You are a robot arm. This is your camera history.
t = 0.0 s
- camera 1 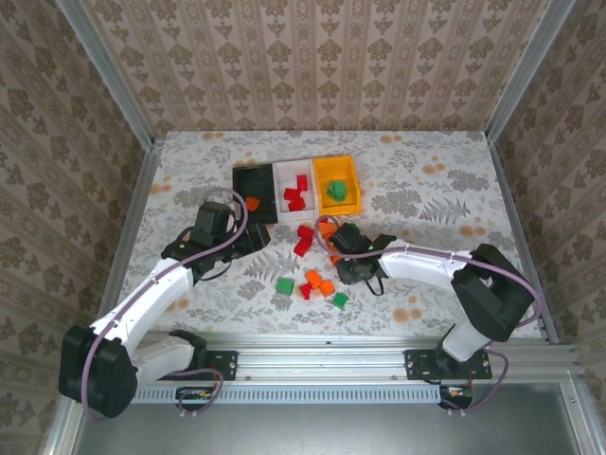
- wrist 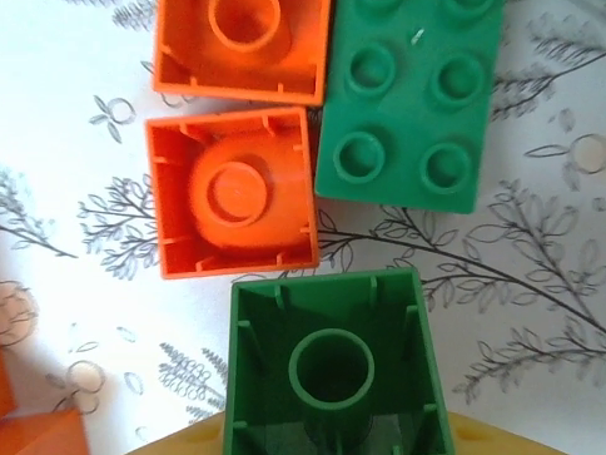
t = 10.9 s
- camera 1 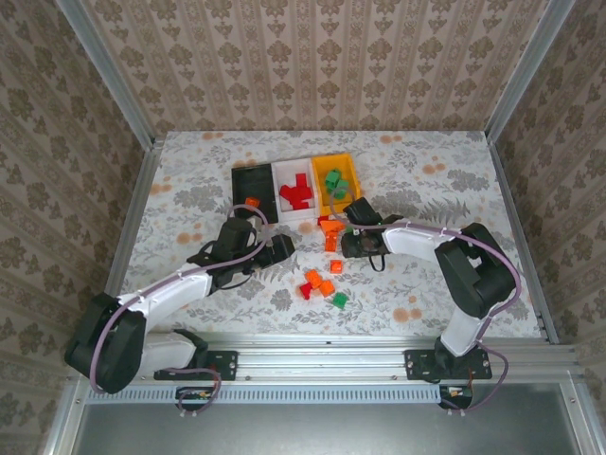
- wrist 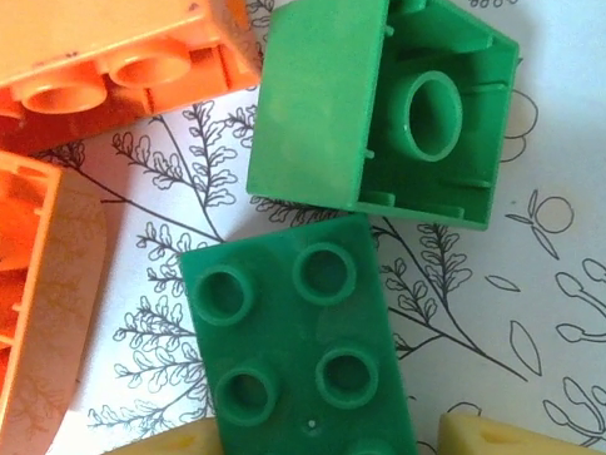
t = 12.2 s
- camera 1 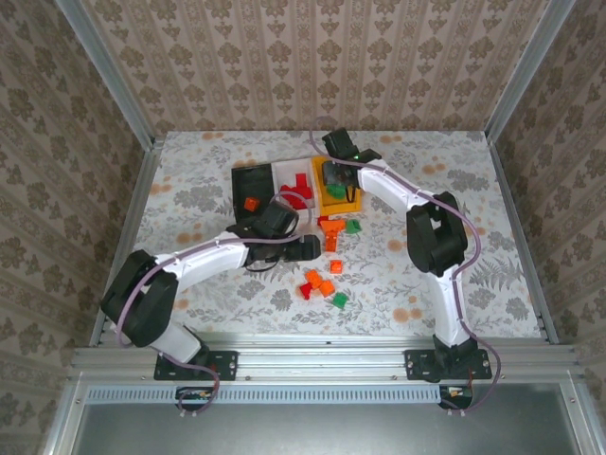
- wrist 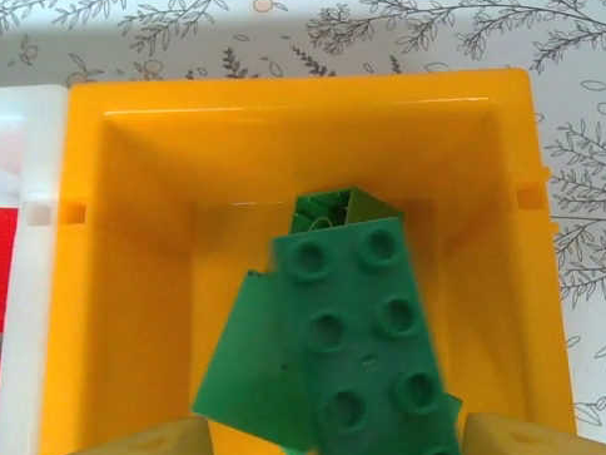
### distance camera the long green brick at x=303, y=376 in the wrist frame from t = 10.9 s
about 0.076 m

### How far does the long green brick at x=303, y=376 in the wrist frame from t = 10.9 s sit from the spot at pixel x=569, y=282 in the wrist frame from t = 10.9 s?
about 0.053 m

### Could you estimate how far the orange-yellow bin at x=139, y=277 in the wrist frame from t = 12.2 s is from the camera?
about 0.144 m

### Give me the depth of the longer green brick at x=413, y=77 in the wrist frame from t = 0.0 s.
about 0.092 m

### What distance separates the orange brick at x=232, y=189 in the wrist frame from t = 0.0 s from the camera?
about 0.100 m

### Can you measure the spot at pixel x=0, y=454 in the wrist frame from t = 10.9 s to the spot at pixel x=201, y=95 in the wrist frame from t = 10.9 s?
about 0.073 m

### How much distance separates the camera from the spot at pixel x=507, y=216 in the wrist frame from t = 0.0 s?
about 0.111 m

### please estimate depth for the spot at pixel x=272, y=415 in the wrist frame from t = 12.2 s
about 0.116 m

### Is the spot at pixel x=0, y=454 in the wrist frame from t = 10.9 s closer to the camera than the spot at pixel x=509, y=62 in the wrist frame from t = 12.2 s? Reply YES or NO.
YES

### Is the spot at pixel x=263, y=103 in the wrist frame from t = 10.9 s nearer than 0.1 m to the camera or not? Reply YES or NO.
YES

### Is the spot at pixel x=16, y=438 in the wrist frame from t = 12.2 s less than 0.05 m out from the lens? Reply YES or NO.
NO

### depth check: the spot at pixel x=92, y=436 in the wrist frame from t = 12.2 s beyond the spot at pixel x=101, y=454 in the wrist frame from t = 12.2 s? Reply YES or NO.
YES

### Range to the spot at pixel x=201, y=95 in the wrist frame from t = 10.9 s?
about 0.097 m

